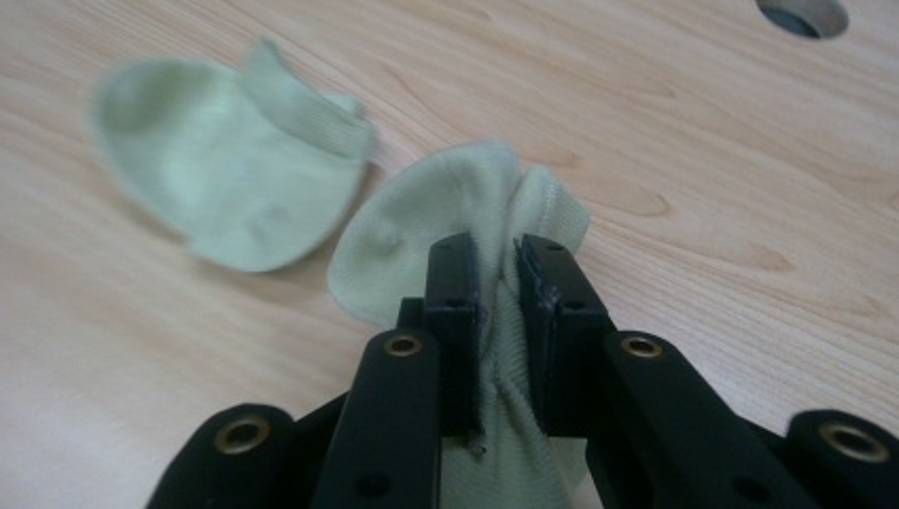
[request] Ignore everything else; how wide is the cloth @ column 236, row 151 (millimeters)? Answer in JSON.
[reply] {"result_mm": 97}
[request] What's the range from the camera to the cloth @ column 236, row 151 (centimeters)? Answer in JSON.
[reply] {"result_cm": 17.0}
